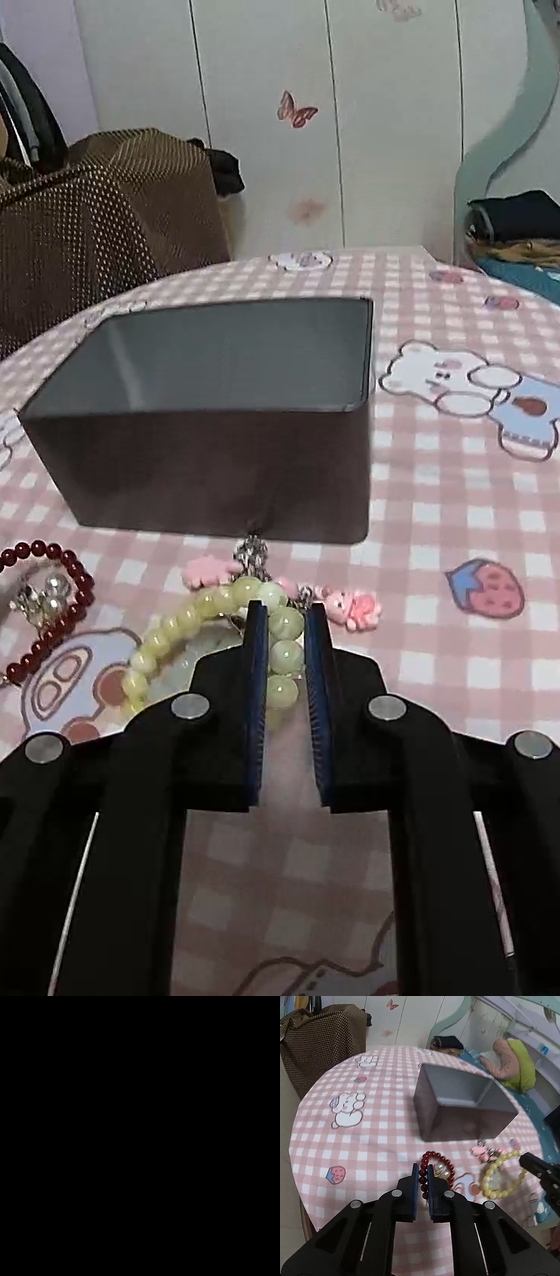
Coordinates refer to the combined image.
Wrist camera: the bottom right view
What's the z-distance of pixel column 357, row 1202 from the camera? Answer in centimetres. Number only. 6.7
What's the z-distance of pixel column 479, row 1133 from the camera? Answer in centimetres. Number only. 18.7
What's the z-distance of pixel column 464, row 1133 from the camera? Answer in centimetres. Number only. 17.7
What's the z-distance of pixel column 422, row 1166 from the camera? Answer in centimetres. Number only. 12.6
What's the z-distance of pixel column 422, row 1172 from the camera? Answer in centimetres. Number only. 12.0
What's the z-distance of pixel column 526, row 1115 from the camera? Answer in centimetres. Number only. 30.7
